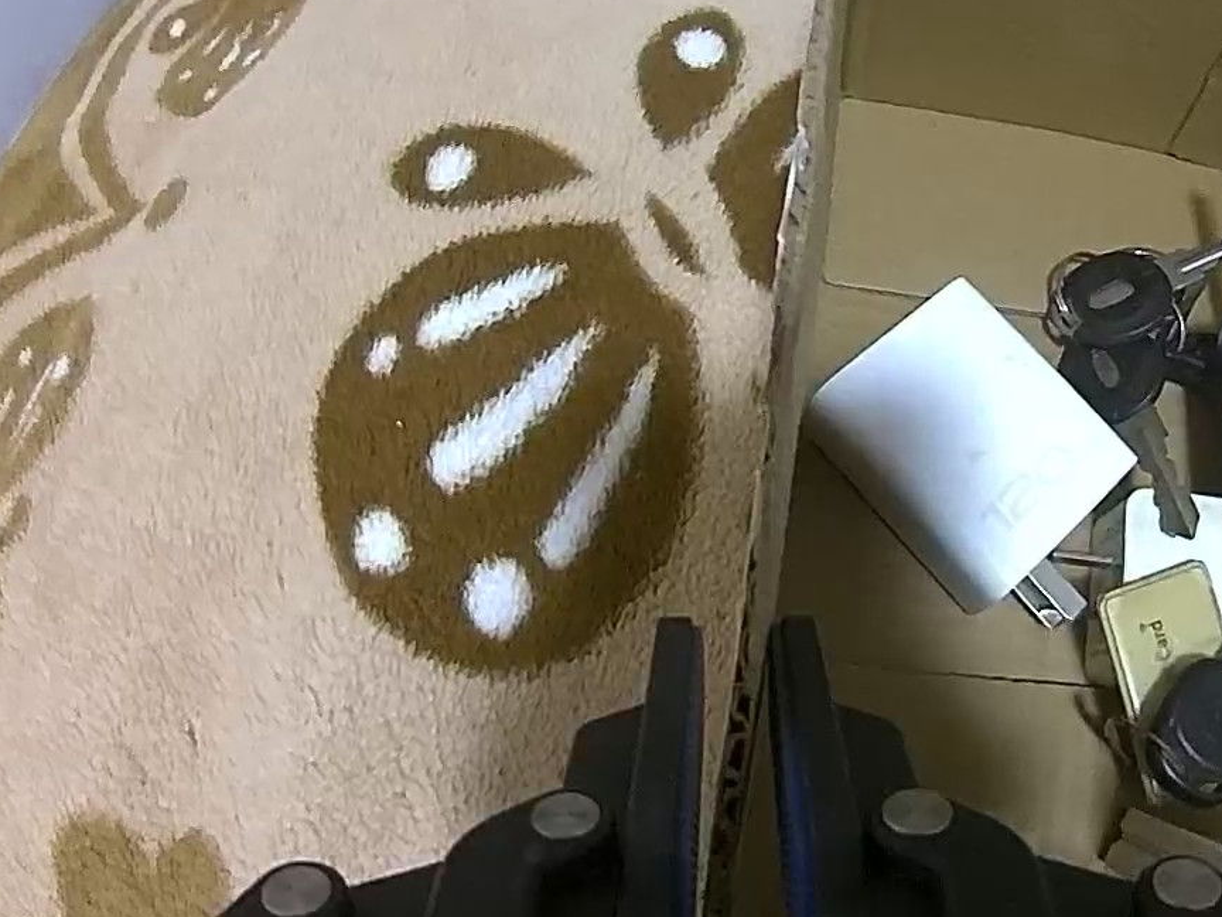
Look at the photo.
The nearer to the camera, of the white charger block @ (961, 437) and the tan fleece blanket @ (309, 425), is the white charger block.
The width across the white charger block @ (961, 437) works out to 6.0 cm.
